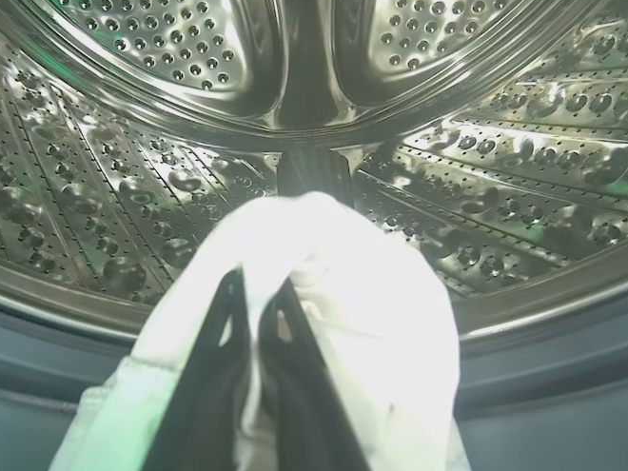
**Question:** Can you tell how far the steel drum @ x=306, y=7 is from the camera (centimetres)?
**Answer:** 35.4 centimetres.

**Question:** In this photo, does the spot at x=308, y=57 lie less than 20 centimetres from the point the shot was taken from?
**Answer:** No.

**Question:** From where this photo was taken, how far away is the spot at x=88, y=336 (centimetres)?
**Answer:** 16.4 centimetres.

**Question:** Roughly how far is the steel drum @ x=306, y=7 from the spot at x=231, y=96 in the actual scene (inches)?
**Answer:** 4.2 inches.

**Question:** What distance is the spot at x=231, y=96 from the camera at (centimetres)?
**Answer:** 41.7 centimetres.

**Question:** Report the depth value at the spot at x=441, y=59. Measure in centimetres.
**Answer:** 40.2 centimetres.

